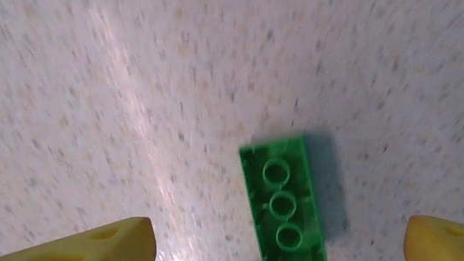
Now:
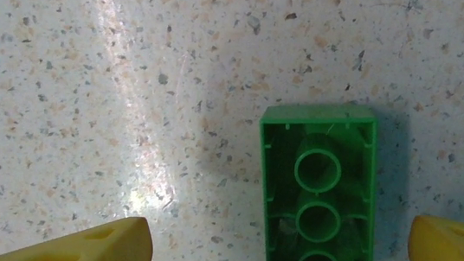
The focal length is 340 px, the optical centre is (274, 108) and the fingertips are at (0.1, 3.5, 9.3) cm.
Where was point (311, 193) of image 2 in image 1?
[277, 189]
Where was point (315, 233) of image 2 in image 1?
[284, 214]
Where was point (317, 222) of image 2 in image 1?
[285, 207]
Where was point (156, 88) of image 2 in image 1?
[178, 142]
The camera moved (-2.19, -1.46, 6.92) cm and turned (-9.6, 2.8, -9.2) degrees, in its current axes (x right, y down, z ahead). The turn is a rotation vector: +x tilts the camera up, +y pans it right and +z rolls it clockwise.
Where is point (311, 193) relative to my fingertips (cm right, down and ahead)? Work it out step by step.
In image 1: (277, 189)
Lens distortion: small
Corrected for the turn = (277, 189) rotated by (9.6, -2.8, 9.2) degrees = (252, 129)
Disparity in y = 129 − 193 = -64 px
Pixels from centre = 129 − 108 = 21 px
Depth = (focal length × move down − pixels from centre × move ahead) ÷ disparity = (340 × (-1.46) − 21 × 6.92) ÷ (-64) = (-496.4 − 145.32) ÷ (-64) = -641.72 ÷ (-64) = 10.0 cm
Right of the camera = (x − centre x) × depth ÷ focal length = (311 − 274) × 10.0 ÷ 340 = 1.1 cm
Down from the camera = (y − centre y) × depth ÷ focal length = (193 − 108) × 10.0 ÷ 340 = 2.5 cm
From the fingertips = (right, down, depth) − fingertips = (1.1, 2.5, 10.0) − (0.1, 3.5, 9.3) = (1.0, -1.0, 0.7) cm
Between the fingers? maybe
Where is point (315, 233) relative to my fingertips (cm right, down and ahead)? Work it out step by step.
In image 1: (284, 214)
Lens distortion: small
Corrected for the turn = (284, 214) rotated by (9.6, -2.8, 9.2) degrees = (255, 153)
Disparity in y = 153 − 233 = -80 px
Pixels from centre = 153 − 108 = 45 px
Depth = (focal length × move down − pixels from centre × move ahead) ÷ disparity = (340 × (-1.46) − 45 × 6.92) ÷ (-80) = (-496.4 − 311.4) ÷ (-80) = -807.8 ÷ (-80) = 10.1 cm
Right of the camera = (x − centre x) × depth ÷ focal length = (315 − 274) × 10.1 ÷ 340 = 1.2 cm
Down from the camera = (y − centre y) × depth ÷ focal length = (233 − 108) × 10.1 ÷ 340 = 3.7 cm
From the fingertips = (right, down, depth) − fingertips = (1.2, 3.7, 10.1) − (0.1, 3.5, 9.3) = (1.1, 0.2, 0.8) cm
Between the fingers? maybe
